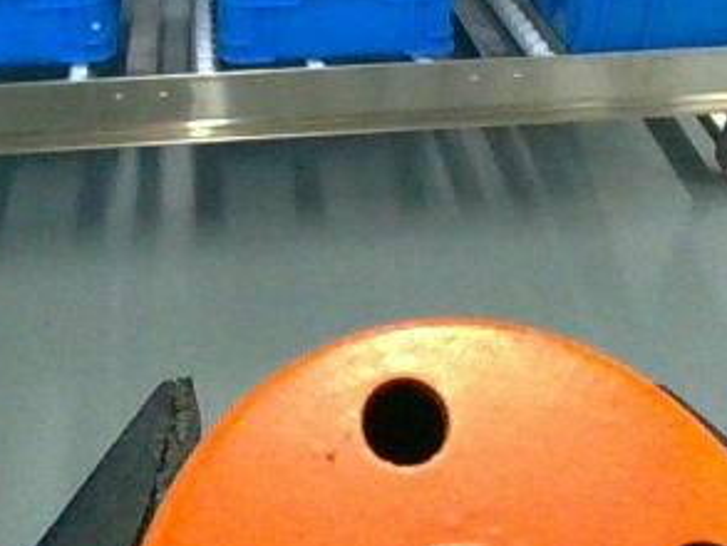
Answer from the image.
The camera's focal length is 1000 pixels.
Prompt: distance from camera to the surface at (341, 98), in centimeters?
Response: 130.5 cm

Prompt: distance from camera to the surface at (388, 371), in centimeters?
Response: 7.1 cm

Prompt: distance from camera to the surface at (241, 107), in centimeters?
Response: 128.6 cm

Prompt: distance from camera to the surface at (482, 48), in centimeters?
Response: 133.7 cm

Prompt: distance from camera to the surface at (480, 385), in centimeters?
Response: 7.0 cm

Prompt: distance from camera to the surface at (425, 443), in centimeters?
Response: 7.3 cm

